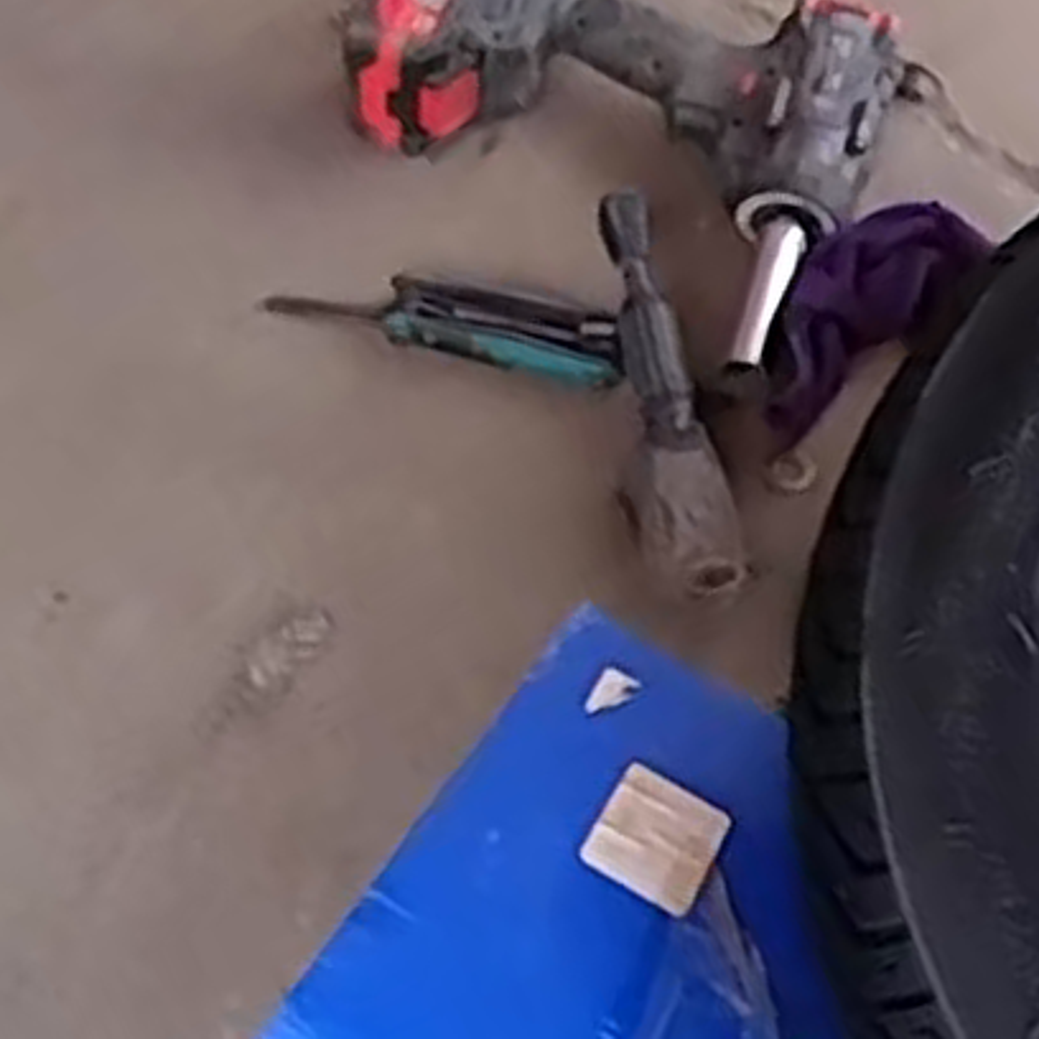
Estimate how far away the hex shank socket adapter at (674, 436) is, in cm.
74.8
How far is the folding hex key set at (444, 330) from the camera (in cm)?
78.8
